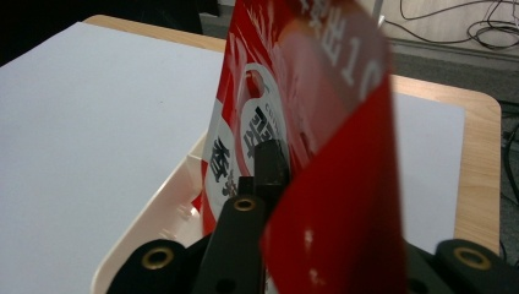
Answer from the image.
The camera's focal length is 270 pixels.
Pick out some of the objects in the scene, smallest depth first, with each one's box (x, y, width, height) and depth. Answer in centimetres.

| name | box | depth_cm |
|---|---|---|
| white plastic tray | [91, 135, 115, 159] | 24.0 |
| white paper sheet | [0, 23, 464, 271] | 36.2 |
| black cable | [502, 110, 17, 9] | 104.6 |
| black cable | [384, 0, 135, 50] | 137.7 |

